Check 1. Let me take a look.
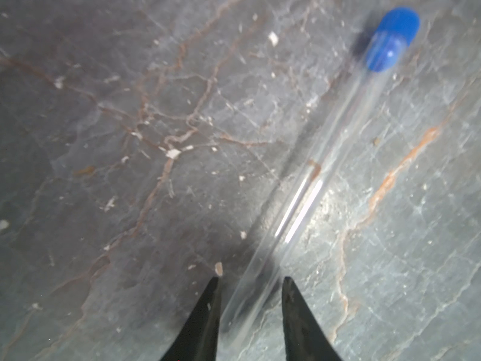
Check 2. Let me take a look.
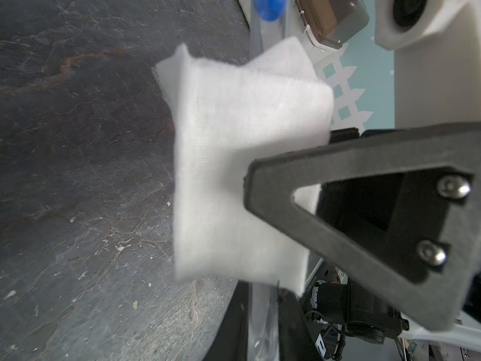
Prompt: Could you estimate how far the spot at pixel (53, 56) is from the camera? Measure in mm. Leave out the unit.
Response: 223

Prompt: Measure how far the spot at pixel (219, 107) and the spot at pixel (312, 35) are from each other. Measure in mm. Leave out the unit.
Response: 433

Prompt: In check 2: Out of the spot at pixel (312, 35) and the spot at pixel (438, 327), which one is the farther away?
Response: spot at pixel (312, 35)

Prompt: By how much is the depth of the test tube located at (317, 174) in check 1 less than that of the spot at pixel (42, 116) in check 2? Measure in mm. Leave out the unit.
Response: 110

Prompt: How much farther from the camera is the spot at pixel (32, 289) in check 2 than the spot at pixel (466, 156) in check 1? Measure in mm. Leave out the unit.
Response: 73

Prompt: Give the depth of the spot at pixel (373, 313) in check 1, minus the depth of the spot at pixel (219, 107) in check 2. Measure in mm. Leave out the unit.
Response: 44

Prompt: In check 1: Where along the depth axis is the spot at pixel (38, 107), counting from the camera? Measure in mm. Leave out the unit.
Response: 80

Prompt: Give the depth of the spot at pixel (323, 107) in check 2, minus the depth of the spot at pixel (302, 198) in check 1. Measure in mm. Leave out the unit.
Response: -23

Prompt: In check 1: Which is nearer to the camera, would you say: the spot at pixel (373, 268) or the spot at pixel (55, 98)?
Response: spot at pixel (55, 98)

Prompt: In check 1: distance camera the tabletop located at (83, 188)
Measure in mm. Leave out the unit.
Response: 86

